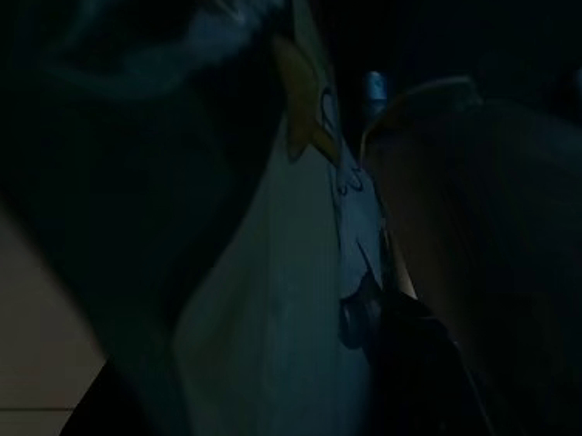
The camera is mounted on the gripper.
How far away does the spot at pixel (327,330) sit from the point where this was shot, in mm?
Roughly 73 millimeters from the viewpoint.

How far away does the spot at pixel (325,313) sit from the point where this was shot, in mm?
Roughly 73 millimeters from the viewpoint.

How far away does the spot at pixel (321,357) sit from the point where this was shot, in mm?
Roughly 71 millimeters from the viewpoint.

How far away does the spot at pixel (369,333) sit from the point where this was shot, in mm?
Roughly 82 millimeters from the viewpoint.

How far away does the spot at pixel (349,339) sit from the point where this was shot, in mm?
Roughly 77 millimeters from the viewpoint.

